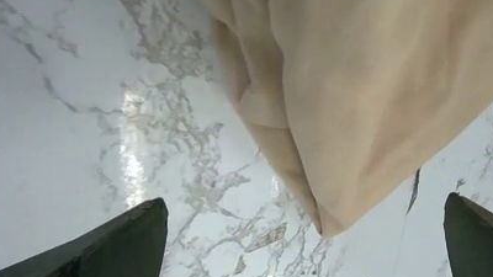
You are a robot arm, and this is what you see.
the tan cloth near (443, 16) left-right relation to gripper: Right
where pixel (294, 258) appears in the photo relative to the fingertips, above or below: Below
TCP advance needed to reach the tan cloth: 0.111 m
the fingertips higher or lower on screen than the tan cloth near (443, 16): Lower
